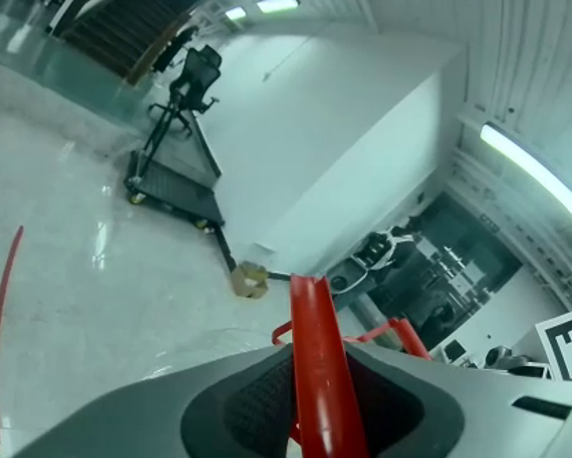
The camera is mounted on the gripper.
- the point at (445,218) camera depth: 3.05 m
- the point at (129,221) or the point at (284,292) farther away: the point at (284,292)
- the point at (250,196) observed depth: 1.87 m
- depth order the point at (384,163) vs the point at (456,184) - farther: the point at (456,184)
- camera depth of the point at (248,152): 2.11 m
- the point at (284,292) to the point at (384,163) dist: 1.59 m
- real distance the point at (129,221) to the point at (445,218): 4.24 m
